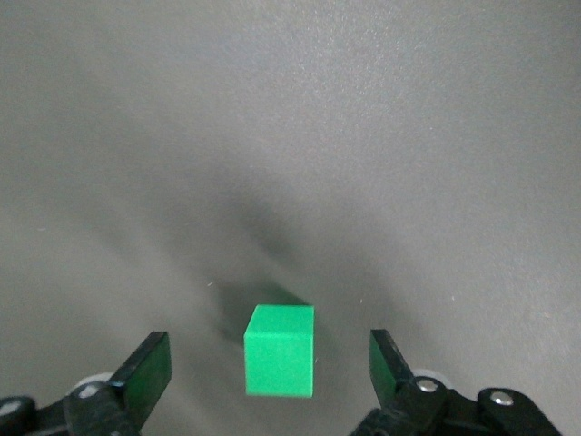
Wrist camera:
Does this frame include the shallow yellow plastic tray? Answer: no
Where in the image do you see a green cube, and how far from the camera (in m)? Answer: (280, 351), 0.18 m
